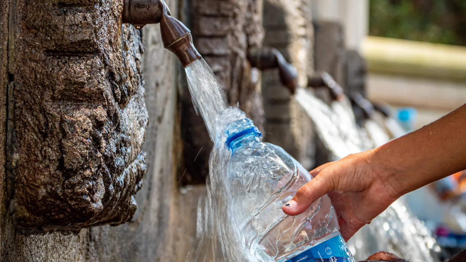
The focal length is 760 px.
<question>open gripper how much for the brass tap fitting at (x=274, y=62)? Tell me briefly.</question>
<answer>That'd be about 3.7 cm.</answer>
<question>What is the longest dimension of the blue plastic bottle ring at (x=242, y=135)? Tell me briefly.</question>
<answer>3.5 cm end to end.</answer>
<question>What distance separates the blue plastic bottle ring at (x=242, y=135) from the brass tap fitting at (x=274, y=62)? Tell me briefly.</question>
<answer>Straight line: 48.8 cm.</answer>
<question>Camera-to-brass tap fitting at (x=274, y=62) range? Tell me briefly.</question>
<answer>Looks like 124.0 cm.</answer>
